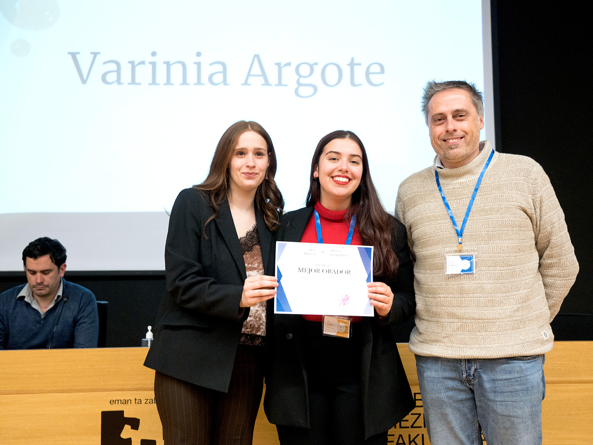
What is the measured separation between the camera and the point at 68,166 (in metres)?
3.22

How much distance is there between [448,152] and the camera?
1.52 m

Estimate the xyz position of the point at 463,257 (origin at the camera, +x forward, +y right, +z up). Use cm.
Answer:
(143, 53, -11)

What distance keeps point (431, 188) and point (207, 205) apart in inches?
30.7

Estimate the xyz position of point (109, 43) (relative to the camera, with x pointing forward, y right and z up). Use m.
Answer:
(3.23, -1.32, 1.27)

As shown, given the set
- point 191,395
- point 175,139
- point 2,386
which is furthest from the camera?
point 175,139

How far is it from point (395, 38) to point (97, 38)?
2131mm

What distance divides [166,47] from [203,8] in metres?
0.38

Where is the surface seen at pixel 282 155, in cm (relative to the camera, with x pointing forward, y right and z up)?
(326, -10, 49)

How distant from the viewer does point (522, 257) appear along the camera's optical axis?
142cm

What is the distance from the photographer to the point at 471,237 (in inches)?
57.1

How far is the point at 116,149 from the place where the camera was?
10.6 ft

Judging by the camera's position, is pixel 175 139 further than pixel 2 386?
Yes

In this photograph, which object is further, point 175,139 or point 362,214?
point 175,139

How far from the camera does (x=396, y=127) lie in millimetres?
3315

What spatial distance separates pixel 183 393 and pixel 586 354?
1777 mm

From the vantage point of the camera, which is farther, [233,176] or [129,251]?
[129,251]

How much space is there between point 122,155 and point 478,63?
2.71 m

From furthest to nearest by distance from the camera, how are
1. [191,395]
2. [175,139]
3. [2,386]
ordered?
[175,139] > [2,386] > [191,395]

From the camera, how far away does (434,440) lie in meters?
1.44

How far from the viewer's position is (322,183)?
1554mm

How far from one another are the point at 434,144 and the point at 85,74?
2.71 m

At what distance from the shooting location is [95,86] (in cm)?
325
